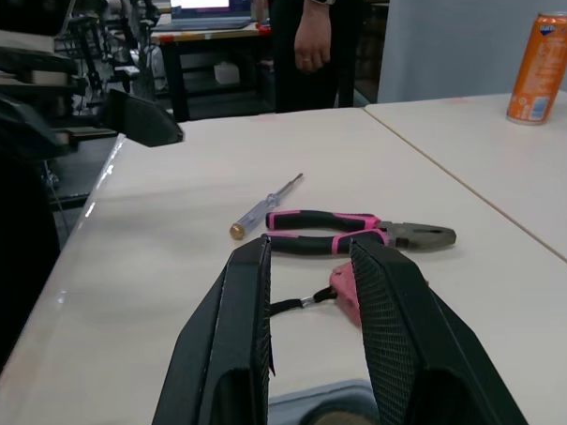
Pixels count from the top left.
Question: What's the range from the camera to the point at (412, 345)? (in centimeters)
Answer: ~6.3 cm

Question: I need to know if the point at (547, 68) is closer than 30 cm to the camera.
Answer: no

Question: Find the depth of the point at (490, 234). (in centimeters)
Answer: ~30.5 cm

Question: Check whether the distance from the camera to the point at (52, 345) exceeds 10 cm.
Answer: yes

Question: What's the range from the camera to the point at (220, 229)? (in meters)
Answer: ~0.325 m

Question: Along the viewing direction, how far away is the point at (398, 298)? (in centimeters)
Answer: ~7.0 cm

